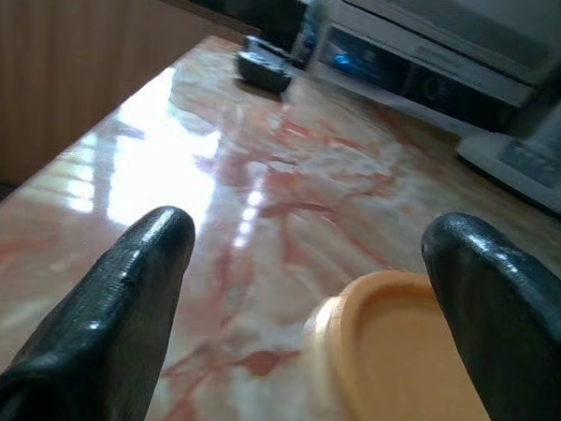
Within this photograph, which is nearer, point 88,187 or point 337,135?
point 88,187

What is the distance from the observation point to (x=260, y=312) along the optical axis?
0.721ft

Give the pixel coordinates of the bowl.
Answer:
(419, 356)

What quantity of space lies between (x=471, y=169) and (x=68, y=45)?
3.178 feet

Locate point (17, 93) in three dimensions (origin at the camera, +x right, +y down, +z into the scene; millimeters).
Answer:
(-697, -311, 1008)

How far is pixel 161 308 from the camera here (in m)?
0.080

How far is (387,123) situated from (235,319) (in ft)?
1.935

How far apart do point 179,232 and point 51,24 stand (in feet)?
3.542

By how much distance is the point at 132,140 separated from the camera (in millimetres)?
315

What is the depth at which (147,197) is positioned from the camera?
26.1 cm

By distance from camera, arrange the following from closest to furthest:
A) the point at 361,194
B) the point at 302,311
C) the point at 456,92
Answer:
the point at 302,311
the point at 361,194
the point at 456,92

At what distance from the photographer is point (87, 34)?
93.1 cm

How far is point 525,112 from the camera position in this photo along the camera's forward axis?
36.34 inches

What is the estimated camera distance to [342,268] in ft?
0.936

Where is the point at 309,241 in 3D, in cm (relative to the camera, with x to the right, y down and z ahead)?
(2.3, 2.5, 29.8)

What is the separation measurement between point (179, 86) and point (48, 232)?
11.89 inches

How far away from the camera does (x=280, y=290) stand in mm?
241

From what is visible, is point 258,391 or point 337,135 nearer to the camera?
point 258,391
